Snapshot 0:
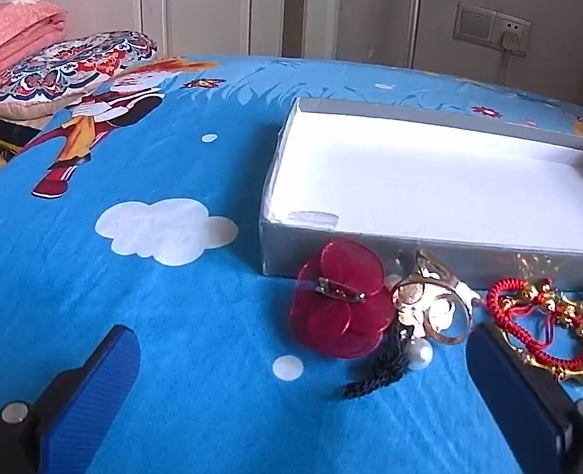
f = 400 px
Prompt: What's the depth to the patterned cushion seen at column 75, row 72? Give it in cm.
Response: About 57.2cm.

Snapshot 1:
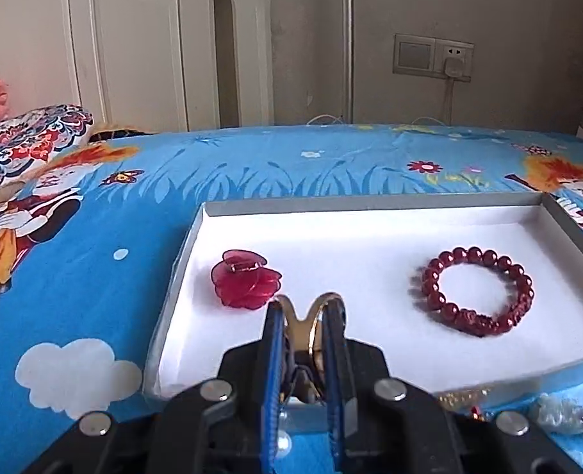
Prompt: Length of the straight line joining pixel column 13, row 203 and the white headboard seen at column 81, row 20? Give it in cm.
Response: About 67.7cm.

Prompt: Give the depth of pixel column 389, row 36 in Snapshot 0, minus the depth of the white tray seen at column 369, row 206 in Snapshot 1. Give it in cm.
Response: 49.3cm.

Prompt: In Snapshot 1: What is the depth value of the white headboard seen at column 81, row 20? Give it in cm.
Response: About 77.2cm.

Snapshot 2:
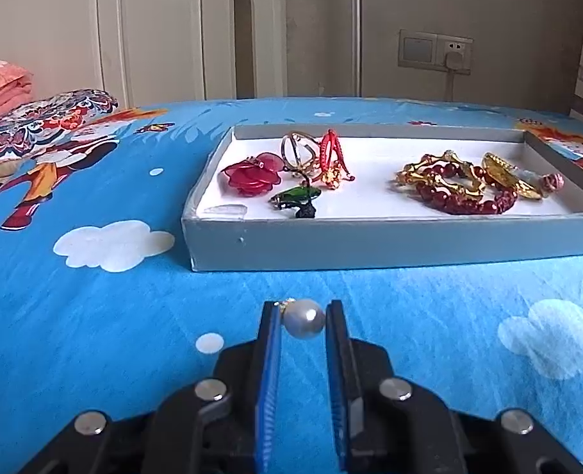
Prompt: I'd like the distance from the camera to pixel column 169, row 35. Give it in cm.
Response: About 85.6cm.

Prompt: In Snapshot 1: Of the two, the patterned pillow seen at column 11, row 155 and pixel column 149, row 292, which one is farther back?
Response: The patterned pillow seen at column 11, row 155.

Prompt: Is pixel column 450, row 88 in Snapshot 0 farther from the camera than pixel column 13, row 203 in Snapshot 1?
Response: Yes.

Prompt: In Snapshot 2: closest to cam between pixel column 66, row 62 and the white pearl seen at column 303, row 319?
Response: The white pearl seen at column 303, row 319.

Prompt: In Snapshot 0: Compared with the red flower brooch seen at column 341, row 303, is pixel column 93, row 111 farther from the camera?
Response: Yes.

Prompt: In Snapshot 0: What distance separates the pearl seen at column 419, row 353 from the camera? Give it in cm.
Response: About 15.0cm.

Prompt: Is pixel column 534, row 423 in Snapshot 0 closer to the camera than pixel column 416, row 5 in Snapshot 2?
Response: Yes.

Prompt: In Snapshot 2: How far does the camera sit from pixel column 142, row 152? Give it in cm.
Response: About 38.4cm.

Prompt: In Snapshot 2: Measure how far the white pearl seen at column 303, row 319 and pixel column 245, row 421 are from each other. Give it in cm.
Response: About 5.3cm.

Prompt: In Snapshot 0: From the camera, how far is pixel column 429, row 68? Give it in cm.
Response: About 80.4cm.

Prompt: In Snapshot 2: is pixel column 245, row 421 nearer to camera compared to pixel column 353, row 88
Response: Yes.

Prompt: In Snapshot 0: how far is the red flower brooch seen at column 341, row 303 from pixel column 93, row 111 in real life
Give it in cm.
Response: About 33.8cm.

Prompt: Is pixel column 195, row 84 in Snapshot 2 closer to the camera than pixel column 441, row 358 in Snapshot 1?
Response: No.

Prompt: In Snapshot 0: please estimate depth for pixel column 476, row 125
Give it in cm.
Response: About 30.1cm.

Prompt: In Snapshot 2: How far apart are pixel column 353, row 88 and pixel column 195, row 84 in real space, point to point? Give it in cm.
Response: About 39.4cm.

